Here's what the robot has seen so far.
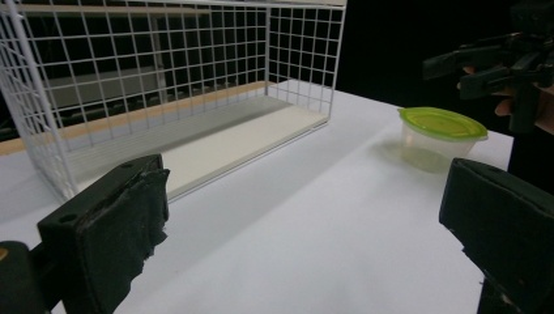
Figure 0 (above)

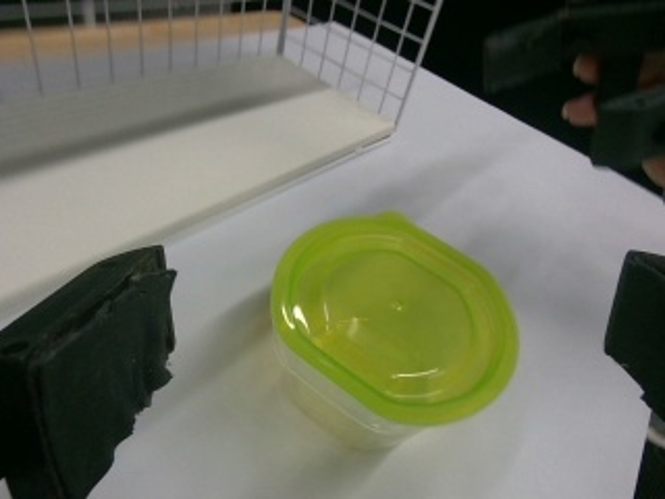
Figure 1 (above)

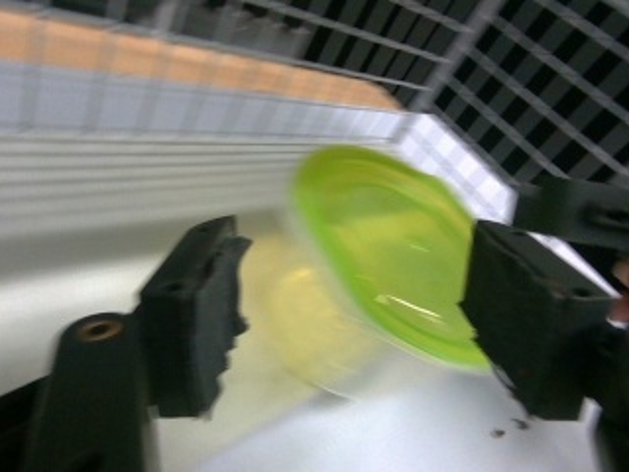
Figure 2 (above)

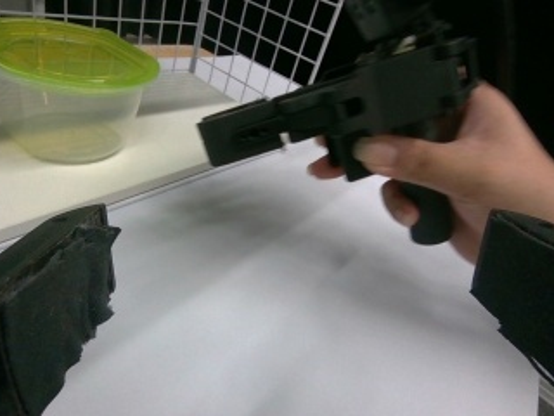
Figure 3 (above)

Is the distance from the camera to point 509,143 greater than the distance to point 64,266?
yes
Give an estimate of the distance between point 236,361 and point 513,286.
13.8 centimetres
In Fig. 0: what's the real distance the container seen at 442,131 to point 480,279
19.2 centimetres
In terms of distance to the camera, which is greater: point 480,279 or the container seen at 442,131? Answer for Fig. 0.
the container seen at 442,131
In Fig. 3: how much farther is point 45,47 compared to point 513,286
16.0 centimetres
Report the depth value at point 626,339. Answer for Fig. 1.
8.1 centimetres
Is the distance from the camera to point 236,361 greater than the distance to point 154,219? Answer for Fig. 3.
no
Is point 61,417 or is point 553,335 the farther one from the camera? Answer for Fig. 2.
point 553,335
